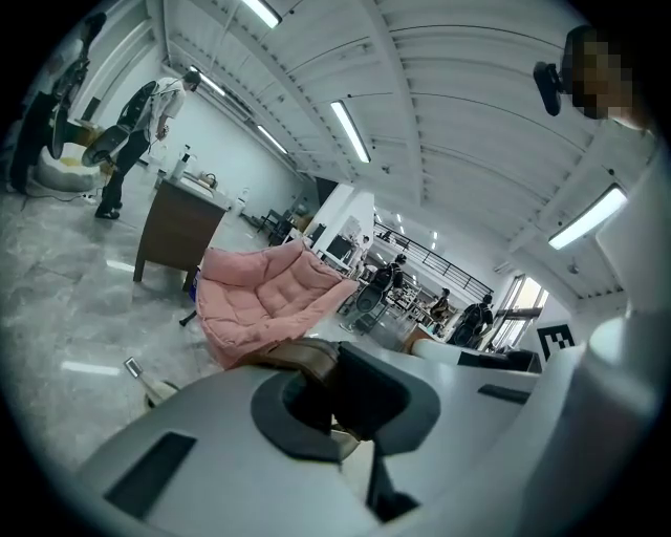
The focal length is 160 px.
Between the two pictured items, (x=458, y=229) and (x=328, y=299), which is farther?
(x=458, y=229)

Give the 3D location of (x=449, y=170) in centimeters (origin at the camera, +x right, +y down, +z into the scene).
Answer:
(163.3, -139.8, 177.1)

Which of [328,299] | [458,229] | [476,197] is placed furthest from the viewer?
[458,229]

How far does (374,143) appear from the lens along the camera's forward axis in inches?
88.66

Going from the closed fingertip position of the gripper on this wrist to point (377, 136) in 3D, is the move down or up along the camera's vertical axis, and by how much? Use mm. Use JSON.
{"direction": "up", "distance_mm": 2156}

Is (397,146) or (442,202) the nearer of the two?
(397,146)

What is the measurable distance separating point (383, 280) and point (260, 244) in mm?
2903

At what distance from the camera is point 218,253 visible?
71.4 centimetres

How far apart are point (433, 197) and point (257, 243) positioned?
388.4cm

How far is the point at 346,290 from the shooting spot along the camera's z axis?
0.93m

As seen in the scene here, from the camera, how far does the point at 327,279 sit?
1.03 m

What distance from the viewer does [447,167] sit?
1749 millimetres

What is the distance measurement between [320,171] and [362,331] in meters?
4.38

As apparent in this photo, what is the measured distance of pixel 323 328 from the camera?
6.547 ft

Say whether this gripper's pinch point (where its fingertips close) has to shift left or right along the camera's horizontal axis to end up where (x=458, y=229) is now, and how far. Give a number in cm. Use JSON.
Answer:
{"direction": "right", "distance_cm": 226.9}

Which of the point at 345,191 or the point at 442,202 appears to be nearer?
the point at 442,202

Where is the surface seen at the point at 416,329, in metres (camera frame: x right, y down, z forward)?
(1.290, 0.996, 2.259)

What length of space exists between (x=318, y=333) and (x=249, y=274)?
48.70 inches

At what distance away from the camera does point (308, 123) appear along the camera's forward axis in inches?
103.28

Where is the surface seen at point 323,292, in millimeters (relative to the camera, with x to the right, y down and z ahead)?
(-78, 157, 994)

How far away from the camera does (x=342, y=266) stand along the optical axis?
340.3 centimetres

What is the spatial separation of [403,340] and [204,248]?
300.8 cm

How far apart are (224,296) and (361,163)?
3606 mm

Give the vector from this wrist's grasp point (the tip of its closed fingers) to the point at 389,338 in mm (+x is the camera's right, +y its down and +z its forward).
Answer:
(981, 1252, 2570)

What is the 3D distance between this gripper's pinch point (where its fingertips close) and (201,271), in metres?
0.88

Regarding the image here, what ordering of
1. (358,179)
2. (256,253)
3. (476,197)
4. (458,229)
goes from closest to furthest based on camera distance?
(256,253), (476,197), (458,229), (358,179)

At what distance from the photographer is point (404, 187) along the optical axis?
114.51 inches
